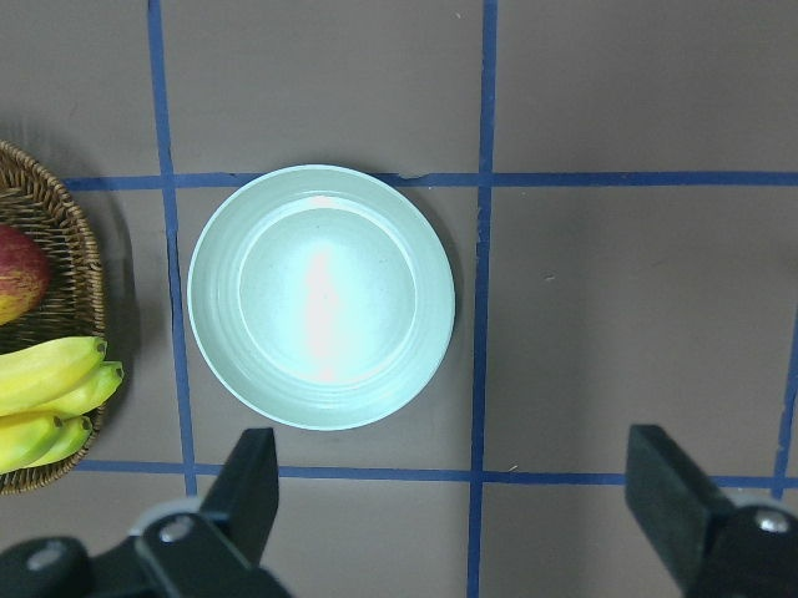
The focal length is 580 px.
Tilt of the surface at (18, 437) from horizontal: 28°
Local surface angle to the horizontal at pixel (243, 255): 18°
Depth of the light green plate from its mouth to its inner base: 1.8 cm
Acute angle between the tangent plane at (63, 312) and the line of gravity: 80°
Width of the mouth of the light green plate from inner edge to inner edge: 17.7 cm
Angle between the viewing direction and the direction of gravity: 12°
